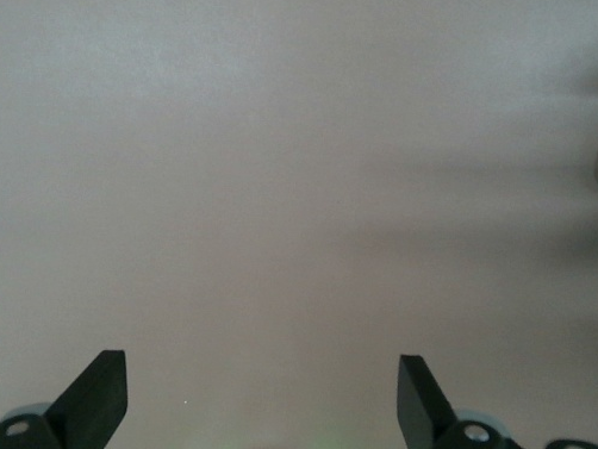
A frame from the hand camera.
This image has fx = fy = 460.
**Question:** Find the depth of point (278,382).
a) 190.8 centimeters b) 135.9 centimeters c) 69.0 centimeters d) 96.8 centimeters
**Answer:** c

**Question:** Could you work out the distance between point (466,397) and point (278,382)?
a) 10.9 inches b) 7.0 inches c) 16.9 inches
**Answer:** a

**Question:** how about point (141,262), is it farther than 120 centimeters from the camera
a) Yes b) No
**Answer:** b

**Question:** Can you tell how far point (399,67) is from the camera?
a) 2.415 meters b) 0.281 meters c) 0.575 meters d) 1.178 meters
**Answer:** c

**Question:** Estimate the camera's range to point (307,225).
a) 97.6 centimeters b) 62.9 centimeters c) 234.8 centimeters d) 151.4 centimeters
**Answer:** b

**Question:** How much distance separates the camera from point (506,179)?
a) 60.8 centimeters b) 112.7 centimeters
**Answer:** a

